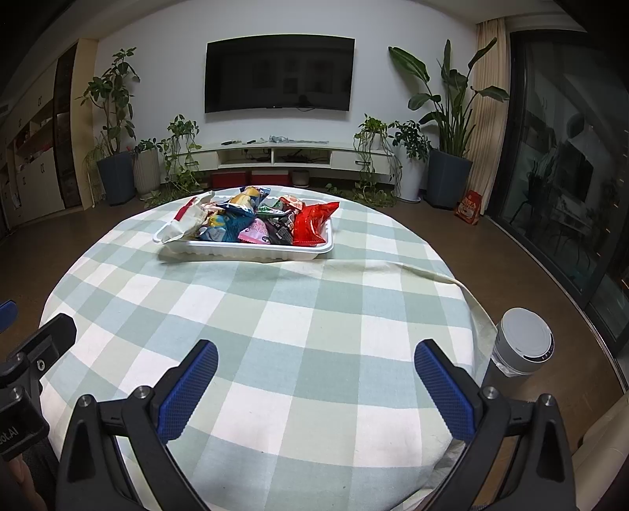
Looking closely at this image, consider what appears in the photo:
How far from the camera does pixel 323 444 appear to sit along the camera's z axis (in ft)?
0.461

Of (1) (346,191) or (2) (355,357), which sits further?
(1) (346,191)

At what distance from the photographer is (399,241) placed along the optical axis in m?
0.399

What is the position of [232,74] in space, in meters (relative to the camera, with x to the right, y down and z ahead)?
(-0.739, -1.753, 1.513)

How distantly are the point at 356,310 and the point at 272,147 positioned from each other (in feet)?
6.185

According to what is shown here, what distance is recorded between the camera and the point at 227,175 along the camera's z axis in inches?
76.40

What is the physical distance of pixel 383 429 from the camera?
151 millimetres

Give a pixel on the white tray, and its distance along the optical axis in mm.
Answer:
(252, 249), 299 mm

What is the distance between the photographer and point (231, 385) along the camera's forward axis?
0.172m

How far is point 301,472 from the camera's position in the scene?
0.397 feet

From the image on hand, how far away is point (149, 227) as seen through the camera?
394 millimetres

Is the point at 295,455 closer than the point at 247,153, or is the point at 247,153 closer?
the point at 295,455

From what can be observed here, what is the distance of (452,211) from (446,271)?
2.134 meters

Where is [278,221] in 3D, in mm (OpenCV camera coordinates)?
(-53, -71, 333)

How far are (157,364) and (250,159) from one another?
2143 millimetres

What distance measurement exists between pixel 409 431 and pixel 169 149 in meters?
2.392

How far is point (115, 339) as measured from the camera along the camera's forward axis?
184 mm
